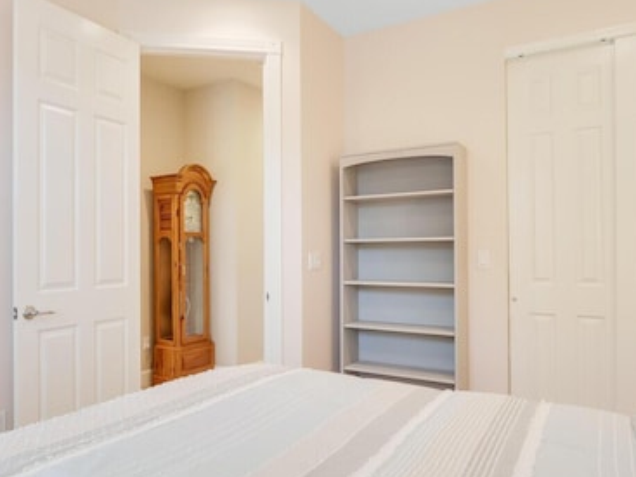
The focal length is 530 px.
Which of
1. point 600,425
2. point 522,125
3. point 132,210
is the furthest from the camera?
point 522,125

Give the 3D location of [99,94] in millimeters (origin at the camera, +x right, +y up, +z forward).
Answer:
(-1119, 736, 2561)

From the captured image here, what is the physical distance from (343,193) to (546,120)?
1.20 metres

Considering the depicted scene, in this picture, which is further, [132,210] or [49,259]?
[132,210]

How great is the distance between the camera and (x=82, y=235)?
246cm

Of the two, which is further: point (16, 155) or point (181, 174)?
point (181, 174)

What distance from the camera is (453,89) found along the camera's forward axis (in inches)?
135

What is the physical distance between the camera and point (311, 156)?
326 cm

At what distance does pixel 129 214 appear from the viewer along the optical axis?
272 centimetres

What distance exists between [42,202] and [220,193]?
7.95 ft

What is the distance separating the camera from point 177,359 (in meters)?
4.16

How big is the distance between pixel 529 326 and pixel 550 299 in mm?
194

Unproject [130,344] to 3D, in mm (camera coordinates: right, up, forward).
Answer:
(-1011, -567, 2704)

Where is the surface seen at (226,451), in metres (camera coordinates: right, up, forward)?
(-0.21, -0.49, 1.18)

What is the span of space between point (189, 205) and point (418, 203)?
194 cm

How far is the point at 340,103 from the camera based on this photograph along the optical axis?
145 inches

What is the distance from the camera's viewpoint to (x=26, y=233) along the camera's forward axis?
7.19 feet

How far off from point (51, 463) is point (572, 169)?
298 cm

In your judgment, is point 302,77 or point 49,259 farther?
point 302,77

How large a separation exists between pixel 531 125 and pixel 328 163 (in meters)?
1.18

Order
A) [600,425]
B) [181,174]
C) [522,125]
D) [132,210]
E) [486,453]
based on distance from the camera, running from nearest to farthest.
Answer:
[486,453] < [600,425] < [132,210] < [522,125] < [181,174]

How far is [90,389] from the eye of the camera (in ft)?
8.08

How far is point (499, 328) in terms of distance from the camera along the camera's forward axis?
3.27 meters
